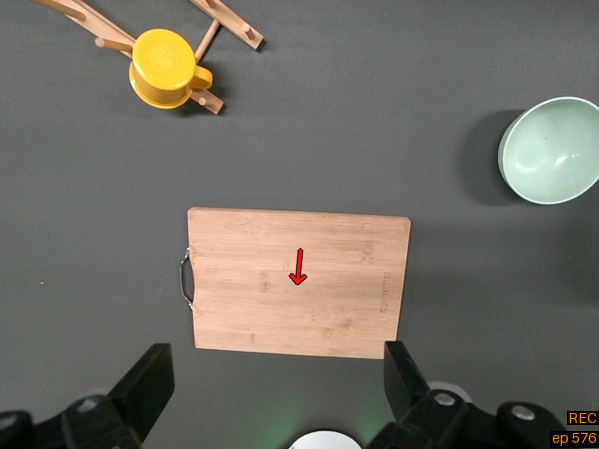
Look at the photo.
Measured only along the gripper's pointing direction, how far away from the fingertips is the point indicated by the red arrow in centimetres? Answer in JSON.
{"result_cm": 40.0}
